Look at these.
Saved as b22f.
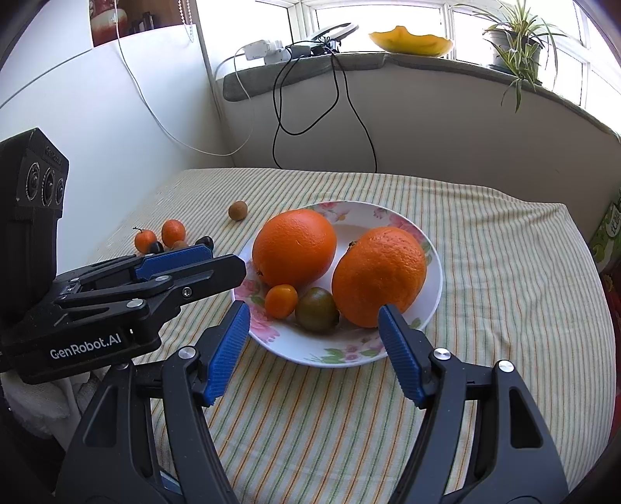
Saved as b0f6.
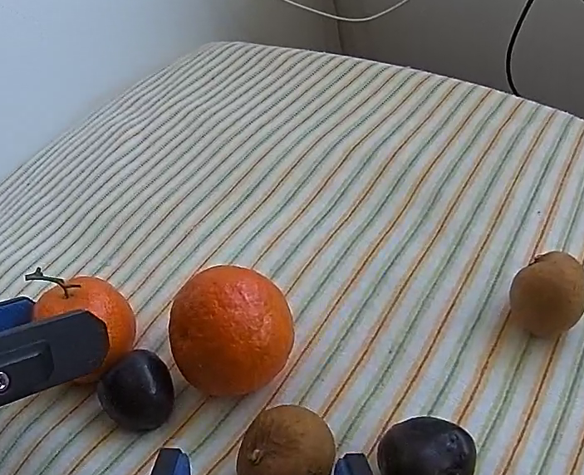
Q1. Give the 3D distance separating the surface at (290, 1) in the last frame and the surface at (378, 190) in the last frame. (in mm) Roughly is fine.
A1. 313

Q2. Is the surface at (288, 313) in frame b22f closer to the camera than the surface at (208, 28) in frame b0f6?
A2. Yes

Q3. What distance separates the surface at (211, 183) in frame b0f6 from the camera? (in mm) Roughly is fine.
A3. 236

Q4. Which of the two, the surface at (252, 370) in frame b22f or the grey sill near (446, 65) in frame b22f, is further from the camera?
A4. grey sill near (446, 65) in frame b22f

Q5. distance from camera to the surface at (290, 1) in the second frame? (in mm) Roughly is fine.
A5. 447

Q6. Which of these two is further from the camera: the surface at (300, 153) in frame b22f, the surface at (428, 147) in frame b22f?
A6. surface at (300, 153) in frame b22f

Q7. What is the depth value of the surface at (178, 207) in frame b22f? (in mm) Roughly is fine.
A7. 380

